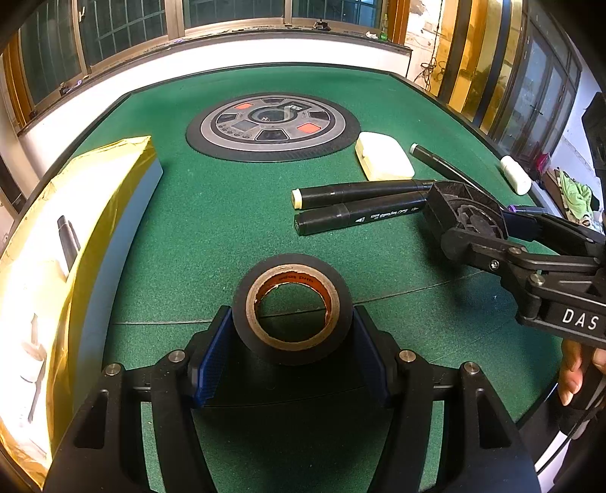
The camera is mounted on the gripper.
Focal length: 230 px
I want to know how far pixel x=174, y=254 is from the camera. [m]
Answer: The camera is 0.148 meters from pixel x=174, y=254.
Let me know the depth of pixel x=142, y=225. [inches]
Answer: 6.4 inches, roughly.
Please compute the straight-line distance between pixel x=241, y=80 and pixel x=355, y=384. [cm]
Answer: 55.3 centimeters
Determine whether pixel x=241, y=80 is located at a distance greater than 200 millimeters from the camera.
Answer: yes
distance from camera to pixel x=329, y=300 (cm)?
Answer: I'd estimate 11.8 centimeters.
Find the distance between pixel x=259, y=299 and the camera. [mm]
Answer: I'd estimate 126 millimeters.
